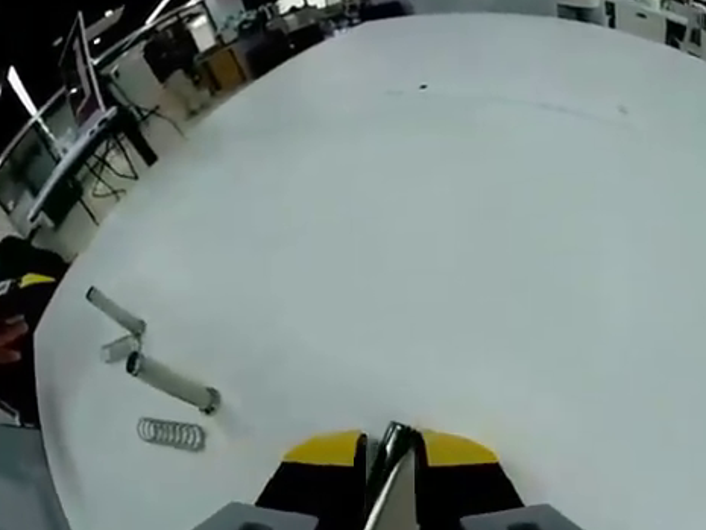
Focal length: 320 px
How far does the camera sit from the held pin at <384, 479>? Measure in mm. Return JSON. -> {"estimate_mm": 106}
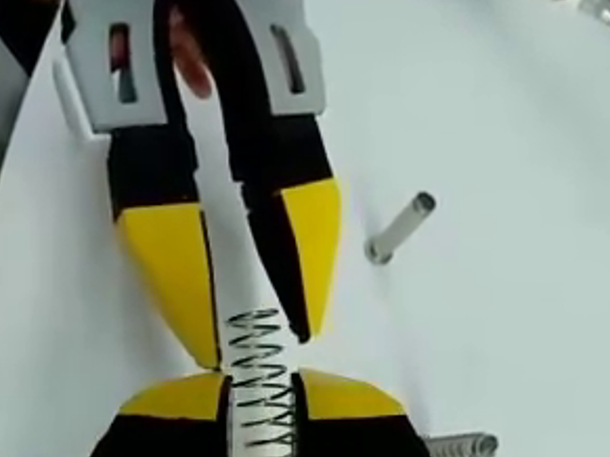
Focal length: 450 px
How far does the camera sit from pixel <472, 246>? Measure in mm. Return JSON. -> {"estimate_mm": 280}
